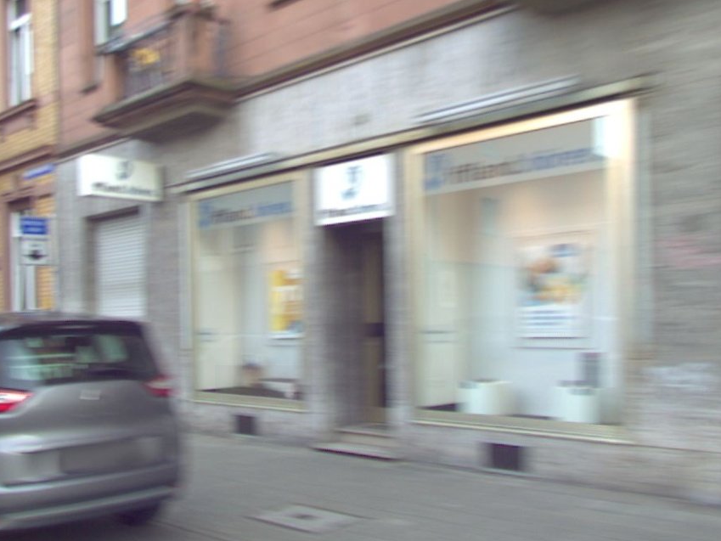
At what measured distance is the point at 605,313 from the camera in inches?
307

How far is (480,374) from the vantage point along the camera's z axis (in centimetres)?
865

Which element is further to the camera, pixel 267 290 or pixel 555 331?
pixel 267 290

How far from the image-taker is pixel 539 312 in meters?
8.16

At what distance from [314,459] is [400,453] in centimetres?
97

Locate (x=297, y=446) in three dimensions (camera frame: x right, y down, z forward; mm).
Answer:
(-705, 1897, 9289)

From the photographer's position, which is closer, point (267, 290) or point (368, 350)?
point (368, 350)

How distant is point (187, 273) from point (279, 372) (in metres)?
1.74

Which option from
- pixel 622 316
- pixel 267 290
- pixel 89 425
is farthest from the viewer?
pixel 267 290

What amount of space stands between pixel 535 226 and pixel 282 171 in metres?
2.96

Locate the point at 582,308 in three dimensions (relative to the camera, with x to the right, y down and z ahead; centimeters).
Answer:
(198, 35, 789)

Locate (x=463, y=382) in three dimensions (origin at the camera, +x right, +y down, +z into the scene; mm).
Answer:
(1028, 1111, 8690)

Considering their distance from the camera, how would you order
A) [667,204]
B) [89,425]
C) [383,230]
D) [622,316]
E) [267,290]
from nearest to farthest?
[89,425]
[667,204]
[622,316]
[383,230]
[267,290]

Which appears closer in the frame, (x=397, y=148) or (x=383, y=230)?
(x=397, y=148)

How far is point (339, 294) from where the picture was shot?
9.26 m

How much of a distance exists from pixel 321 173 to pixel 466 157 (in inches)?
60.6

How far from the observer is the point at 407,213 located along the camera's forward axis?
8371mm

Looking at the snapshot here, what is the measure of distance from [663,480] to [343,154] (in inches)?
171

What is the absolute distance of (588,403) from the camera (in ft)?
23.9

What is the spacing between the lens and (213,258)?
11003 mm

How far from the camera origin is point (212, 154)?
1055 centimetres

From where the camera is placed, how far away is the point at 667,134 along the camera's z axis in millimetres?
6681

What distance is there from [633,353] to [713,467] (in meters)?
1.42
